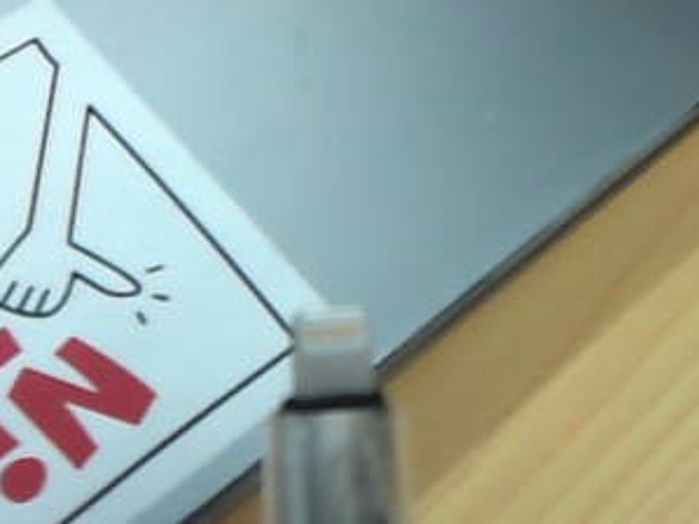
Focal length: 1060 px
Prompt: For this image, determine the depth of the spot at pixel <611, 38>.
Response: Close to 8.0 inches.

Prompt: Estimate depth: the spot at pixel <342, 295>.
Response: 7.0 inches.

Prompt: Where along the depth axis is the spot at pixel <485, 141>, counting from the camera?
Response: It's about 7.5 inches away.

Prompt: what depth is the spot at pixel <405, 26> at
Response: The spot at pixel <405, 26> sits about 8.0 inches away.

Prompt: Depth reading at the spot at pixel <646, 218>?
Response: The depth is 8.2 inches.

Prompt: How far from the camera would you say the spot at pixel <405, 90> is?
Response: About 7.7 inches.

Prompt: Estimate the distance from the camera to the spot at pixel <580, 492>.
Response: It's roughly 7.2 inches from the lens.

